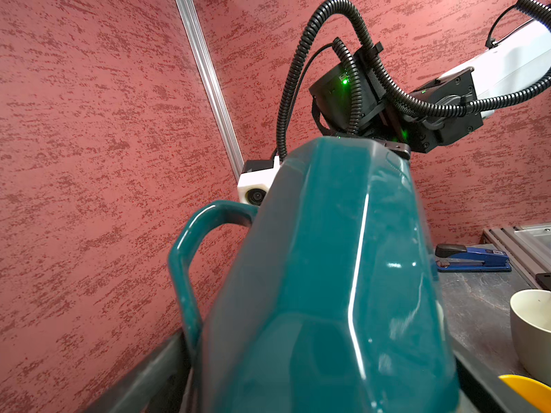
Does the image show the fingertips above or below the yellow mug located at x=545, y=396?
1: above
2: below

1

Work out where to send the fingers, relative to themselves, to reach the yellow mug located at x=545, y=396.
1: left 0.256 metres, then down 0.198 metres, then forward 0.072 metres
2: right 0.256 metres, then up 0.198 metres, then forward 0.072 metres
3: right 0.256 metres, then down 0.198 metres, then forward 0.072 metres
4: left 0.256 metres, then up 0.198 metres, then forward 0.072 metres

3

